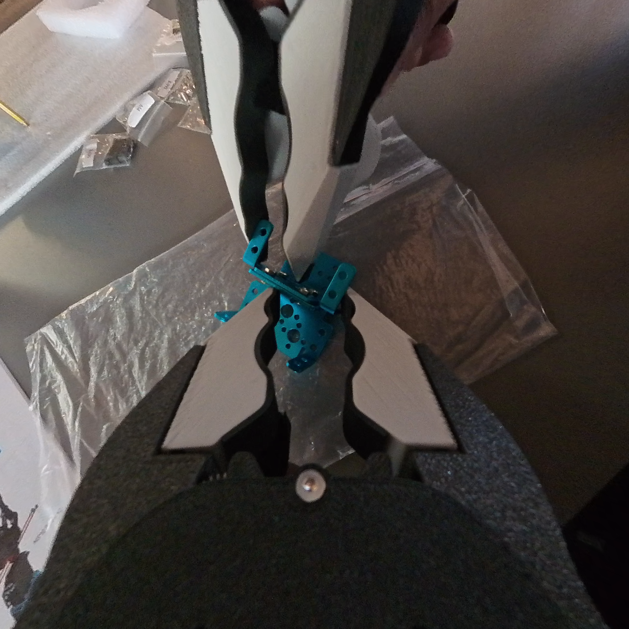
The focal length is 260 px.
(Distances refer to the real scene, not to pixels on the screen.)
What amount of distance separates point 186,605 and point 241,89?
0.143m

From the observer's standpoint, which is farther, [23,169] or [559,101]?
[23,169]

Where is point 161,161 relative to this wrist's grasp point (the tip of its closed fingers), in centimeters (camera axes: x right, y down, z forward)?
(-12.9, -11.4, 7.0)

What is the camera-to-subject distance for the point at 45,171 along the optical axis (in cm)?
24.5

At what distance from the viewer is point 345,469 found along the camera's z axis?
135mm

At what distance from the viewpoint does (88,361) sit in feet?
0.599

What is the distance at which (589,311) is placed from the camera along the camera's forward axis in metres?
0.132

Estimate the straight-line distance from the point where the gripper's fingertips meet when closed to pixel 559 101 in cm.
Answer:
19.5

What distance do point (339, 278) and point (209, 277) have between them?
10.1 cm

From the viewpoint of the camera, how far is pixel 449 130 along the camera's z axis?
176mm

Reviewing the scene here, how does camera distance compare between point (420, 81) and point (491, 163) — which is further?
point (420, 81)

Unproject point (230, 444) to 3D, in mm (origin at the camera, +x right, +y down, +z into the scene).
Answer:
(-20, 31, 64)

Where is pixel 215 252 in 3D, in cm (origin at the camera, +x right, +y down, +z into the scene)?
(-6.9, -4.3, 18.6)

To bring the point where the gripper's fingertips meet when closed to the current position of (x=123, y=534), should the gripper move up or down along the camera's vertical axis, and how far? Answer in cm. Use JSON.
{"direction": "down", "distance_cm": 5.4}

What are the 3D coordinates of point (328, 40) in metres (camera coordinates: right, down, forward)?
(0.004, -0.077, 0.074)

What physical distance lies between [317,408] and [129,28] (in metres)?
0.427

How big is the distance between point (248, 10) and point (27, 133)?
32.1cm

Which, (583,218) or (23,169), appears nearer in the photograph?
(583,218)

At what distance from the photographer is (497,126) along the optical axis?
169 millimetres

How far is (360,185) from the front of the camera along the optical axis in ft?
0.581

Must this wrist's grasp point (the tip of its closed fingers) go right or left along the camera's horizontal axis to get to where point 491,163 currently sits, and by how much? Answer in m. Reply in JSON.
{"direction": "right", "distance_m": 0.110}

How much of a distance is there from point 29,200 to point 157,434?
1.032 feet

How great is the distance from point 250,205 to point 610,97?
0.226 metres

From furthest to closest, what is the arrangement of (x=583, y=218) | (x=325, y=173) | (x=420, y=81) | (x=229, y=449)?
(x=420, y=81)
(x=583, y=218)
(x=325, y=173)
(x=229, y=449)

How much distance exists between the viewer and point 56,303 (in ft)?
0.663

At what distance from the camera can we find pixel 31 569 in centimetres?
15.0

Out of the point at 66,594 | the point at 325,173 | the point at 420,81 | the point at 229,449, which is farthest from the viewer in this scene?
the point at 420,81
